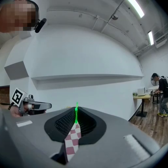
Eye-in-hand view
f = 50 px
Depth of the point at (x=112, y=90) from the viewer?
A) 101.4 cm B) 146.8 cm
Answer: A
The point at (x=35, y=106) or the point at (x=75, y=74), farther from camera?
A) the point at (x=35, y=106) B) the point at (x=75, y=74)
Answer: B
How much larger is the depth of the point at (x=86, y=76) than that of the point at (x=52, y=79)?
A) 25.0 cm B) 16.6 cm C) 11.0 cm
Answer: B
When you look at this photo, can you tell me which of the two, the point at (x=35, y=82) or the point at (x=80, y=49), is positioned farther away from the camera that took it?
A) the point at (x=35, y=82) B) the point at (x=80, y=49)
Answer: B
